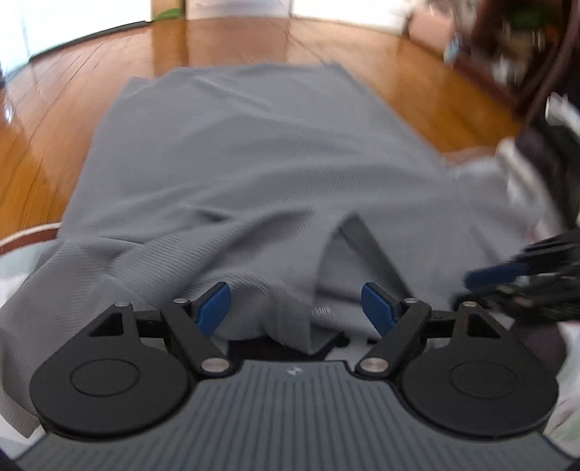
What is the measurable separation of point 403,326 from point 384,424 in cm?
4.4

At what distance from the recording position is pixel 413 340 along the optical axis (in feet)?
0.238

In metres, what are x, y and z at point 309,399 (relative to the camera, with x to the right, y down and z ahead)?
(0.004, 0.036, 0.050)

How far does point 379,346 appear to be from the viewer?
0.228 ft

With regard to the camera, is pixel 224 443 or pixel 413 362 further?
pixel 413 362

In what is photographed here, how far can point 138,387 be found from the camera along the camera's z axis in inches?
1.86

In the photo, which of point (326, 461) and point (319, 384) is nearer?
point (326, 461)

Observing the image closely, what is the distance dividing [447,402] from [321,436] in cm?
2.8

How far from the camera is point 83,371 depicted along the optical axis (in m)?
0.047

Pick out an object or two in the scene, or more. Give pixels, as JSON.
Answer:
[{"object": "grey garment", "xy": [254, 163]}]

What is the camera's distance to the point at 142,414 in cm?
3.9

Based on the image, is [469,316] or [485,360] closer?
[485,360]

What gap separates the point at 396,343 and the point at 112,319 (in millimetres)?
96

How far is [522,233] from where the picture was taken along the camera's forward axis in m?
0.268

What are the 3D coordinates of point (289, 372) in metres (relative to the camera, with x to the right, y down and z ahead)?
(-0.001, 0.034, 0.059)

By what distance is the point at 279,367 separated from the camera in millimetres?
61

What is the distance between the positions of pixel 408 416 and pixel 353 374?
19 mm

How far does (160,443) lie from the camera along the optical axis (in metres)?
0.034
